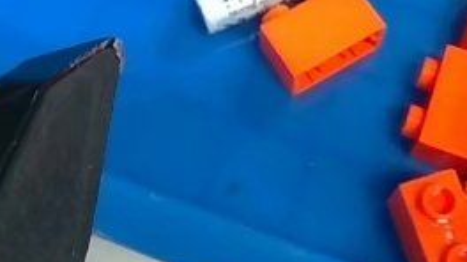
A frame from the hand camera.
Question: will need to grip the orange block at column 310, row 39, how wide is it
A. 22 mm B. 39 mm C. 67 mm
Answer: A

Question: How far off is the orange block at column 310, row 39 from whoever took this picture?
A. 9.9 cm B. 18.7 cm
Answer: B

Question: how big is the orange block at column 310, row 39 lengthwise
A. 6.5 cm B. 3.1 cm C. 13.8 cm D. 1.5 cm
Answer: B

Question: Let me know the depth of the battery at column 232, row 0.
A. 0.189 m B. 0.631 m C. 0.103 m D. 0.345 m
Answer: A

